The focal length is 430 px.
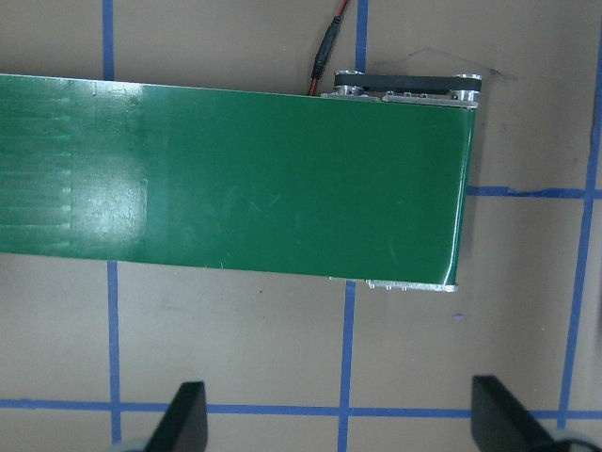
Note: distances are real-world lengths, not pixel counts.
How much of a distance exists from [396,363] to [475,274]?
0.415 ft

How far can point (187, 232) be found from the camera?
376 millimetres

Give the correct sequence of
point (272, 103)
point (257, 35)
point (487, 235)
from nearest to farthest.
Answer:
point (272, 103)
point (257, 35)
point (487, 235)

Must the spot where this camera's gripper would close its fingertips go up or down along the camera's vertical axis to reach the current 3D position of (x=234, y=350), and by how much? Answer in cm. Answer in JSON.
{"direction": "down", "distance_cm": 7.5}

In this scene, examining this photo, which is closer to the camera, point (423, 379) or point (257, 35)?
point (257, 35)

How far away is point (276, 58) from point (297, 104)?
0.284 ft

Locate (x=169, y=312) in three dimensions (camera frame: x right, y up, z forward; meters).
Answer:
(-0.143, -0.093, 0.455)

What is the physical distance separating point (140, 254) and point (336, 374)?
239 millimetres

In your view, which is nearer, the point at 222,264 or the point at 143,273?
the point at 222,264

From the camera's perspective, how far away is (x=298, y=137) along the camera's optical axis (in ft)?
1.201

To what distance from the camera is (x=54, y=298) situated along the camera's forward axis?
1.482 ft

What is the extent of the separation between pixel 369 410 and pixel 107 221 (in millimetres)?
330

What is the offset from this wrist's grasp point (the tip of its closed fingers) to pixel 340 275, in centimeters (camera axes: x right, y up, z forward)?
(1.9, 1.4, 22.1)

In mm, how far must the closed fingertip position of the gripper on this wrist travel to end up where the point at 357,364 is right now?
322

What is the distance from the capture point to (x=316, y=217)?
14.79 inches

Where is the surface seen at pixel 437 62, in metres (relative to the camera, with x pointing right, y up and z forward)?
(0.128, 0.156, 0.423)

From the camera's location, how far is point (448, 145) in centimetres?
36.8

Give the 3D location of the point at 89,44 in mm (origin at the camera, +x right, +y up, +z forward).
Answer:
(-209, 171, 416)

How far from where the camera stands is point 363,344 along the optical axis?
1.515ft

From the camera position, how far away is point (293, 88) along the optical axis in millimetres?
424

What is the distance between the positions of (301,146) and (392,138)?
3.04 inches

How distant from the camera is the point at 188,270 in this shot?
449mm

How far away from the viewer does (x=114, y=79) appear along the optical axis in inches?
16.57

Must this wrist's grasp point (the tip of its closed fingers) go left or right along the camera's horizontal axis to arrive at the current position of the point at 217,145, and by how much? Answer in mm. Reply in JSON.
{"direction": "left", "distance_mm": 86}

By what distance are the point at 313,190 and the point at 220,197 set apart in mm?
80

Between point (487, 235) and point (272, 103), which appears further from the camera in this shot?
point (487, 235)

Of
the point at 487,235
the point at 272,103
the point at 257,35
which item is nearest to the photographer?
the point at 272,103
